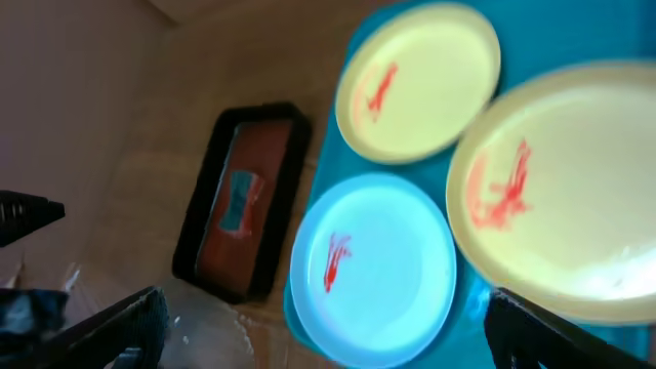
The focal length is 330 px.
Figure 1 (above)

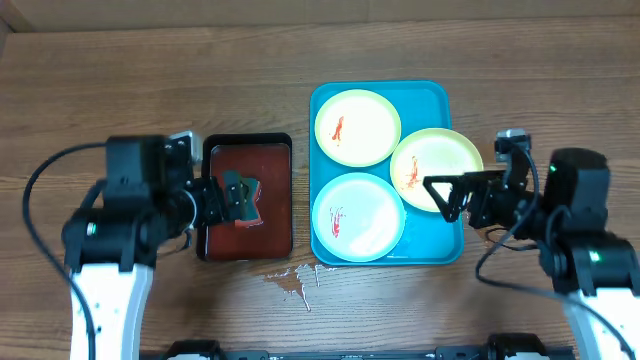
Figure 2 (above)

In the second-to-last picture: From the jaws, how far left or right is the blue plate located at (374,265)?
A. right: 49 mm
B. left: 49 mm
A.
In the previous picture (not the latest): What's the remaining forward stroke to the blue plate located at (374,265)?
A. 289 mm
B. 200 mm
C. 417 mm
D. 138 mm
B.
